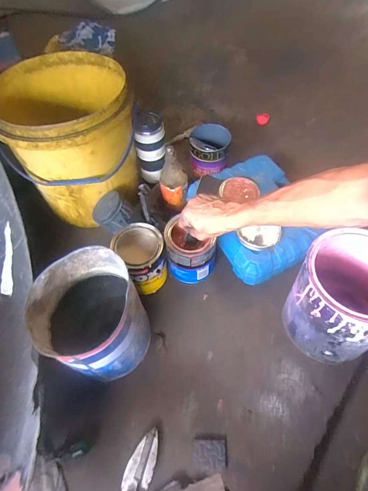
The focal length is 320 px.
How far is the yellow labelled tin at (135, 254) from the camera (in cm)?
67.6
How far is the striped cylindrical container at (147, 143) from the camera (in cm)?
79.7
